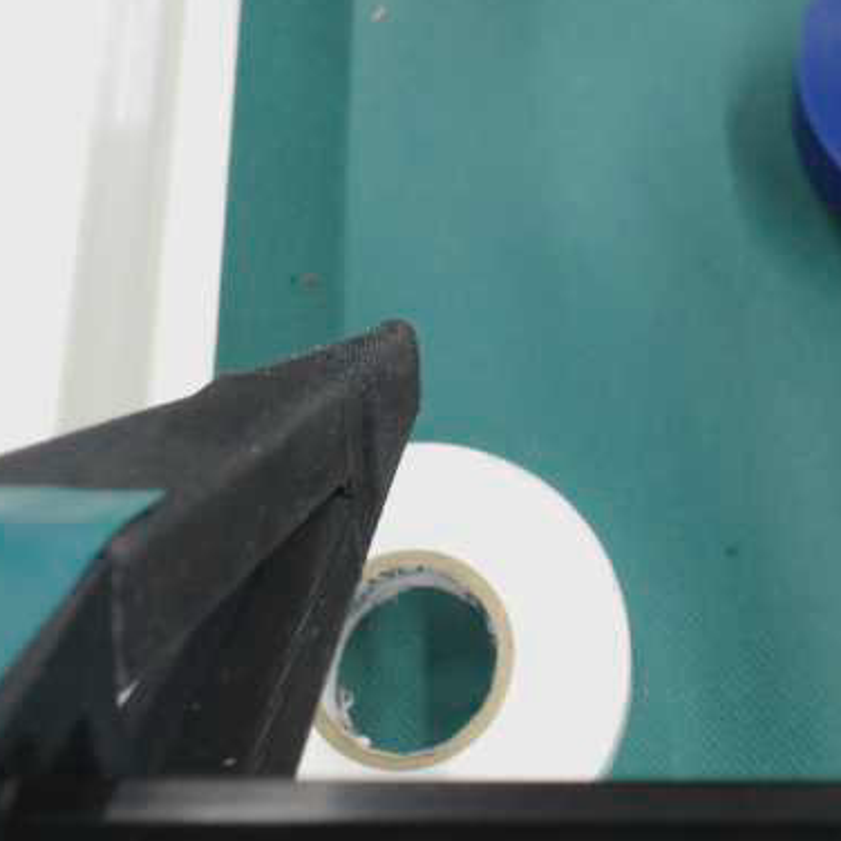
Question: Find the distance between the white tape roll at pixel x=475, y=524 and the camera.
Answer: 24.9 cm

